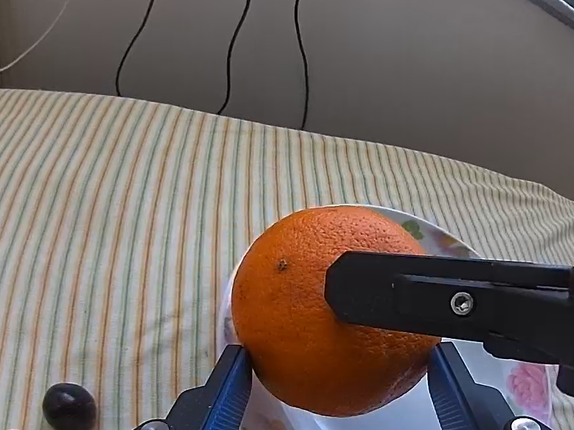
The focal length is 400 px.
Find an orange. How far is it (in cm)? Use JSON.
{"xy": [323, 366], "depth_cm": 11.1}
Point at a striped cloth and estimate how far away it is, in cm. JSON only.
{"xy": [92, 225], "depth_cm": 19.4}
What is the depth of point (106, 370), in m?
0.15
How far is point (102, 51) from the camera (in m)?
0.34
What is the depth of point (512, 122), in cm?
52.3
